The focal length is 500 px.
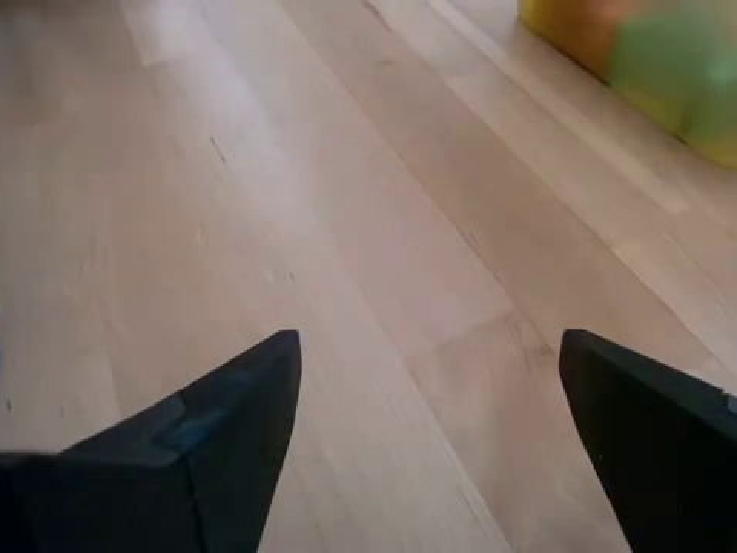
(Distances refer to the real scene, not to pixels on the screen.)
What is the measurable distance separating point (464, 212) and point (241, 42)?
18.9 cm

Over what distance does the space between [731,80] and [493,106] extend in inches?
3.95

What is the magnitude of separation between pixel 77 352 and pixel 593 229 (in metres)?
0.206

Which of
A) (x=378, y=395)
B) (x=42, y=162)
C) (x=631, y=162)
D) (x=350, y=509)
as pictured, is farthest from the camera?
(x=42, y=162)

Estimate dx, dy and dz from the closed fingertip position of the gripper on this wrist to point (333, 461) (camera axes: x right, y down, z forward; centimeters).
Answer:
(-2.4, 4.0, 4.6)

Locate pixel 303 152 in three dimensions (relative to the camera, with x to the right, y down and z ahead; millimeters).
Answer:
(-31, -60, 239)

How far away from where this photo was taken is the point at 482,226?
0.205 m

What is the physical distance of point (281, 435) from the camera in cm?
9.9

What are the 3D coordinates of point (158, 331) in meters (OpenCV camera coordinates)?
(-0.079, 0.020, 0.187)

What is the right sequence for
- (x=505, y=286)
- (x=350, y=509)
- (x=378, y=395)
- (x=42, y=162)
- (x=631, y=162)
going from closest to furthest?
(x=350, y=509) < (x=378, y=395) < (x=505, y=286) < (x=631, y=162) < (x=42, y=162)

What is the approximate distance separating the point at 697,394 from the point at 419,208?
0.150 meters

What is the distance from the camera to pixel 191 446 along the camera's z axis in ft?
0.208

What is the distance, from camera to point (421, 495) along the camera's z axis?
0.482 feet

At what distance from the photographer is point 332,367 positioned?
173 millimetres

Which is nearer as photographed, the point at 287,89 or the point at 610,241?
the point at 610,241

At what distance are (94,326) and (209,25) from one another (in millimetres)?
219

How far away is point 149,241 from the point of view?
0.213 metres

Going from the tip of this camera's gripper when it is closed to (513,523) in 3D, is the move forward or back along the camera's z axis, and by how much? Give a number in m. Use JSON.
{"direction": "forward", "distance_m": 0.032}

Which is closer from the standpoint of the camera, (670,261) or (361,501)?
(361,501)

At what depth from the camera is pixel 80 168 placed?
0.244 m

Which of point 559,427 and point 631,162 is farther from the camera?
point 631,162

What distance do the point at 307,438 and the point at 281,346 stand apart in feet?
0.233

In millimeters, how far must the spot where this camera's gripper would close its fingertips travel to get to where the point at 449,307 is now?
77

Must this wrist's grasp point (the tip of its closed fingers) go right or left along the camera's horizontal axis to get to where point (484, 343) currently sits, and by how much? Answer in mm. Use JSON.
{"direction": "right", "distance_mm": 28}

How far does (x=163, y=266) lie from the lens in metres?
0.205

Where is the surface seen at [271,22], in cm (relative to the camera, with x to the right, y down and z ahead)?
(-6.2, -16.1, 31.3)

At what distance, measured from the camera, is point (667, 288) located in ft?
0.597
